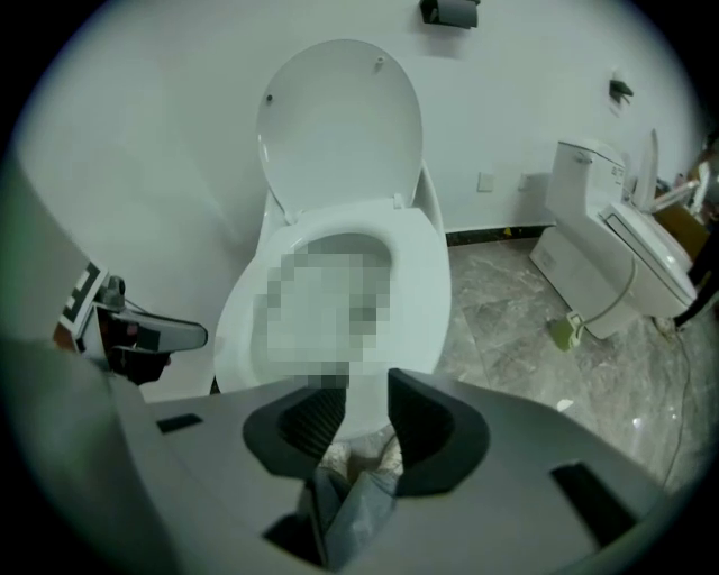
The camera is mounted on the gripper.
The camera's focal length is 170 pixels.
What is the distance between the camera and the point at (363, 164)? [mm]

316 mm.

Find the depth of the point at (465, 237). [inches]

32.6 in.

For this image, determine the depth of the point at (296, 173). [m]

0.340 m.

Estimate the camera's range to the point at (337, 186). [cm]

35.1 cm.

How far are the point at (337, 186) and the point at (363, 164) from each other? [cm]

7.6 cm.

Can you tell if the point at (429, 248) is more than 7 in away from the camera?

Yes.

